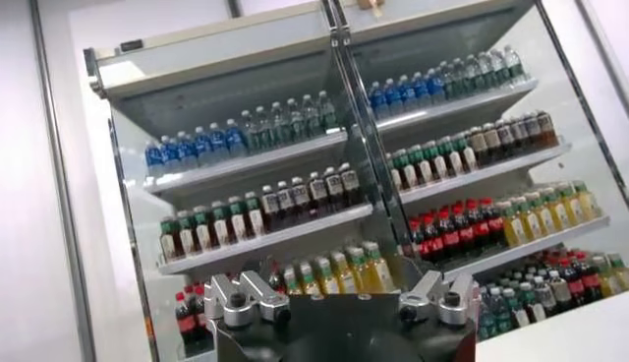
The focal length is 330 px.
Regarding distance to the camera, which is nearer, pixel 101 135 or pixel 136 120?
pixel 136 120

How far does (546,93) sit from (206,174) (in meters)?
1.602

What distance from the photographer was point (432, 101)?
1539mm

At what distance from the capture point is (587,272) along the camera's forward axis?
1.346 meters

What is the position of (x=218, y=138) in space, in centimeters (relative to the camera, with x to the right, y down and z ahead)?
(-41.9, -20.9, 141.4)

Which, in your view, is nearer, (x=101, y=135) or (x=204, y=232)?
(x=204, y=232)

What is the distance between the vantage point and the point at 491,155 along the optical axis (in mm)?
1482

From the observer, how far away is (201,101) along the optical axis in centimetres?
143.8

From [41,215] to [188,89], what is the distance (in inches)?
51.47

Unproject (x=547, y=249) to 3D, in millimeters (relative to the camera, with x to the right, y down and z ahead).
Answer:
(1133, 306, 1560)

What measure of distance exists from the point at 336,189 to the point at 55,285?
5.504 ft

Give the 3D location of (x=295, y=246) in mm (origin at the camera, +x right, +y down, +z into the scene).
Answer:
(-94, 291, 1575)

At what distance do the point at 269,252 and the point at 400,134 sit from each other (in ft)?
2.827

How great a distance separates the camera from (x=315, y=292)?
4.189ft

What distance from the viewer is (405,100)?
4.962ft

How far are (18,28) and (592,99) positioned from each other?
3745 millimetres

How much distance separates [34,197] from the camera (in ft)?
6.145

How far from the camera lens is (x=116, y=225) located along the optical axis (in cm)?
189.7

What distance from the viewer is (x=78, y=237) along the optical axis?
186.6 centimetres

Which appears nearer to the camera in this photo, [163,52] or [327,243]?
[163,52]

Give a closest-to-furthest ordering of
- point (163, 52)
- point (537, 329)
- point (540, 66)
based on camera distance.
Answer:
1. point (537, 329)
2. point (163, 52)
3. point (540, 66)

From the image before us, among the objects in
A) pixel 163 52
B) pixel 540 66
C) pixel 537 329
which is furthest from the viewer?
pixel 540 66

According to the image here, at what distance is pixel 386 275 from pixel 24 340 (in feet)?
6.360
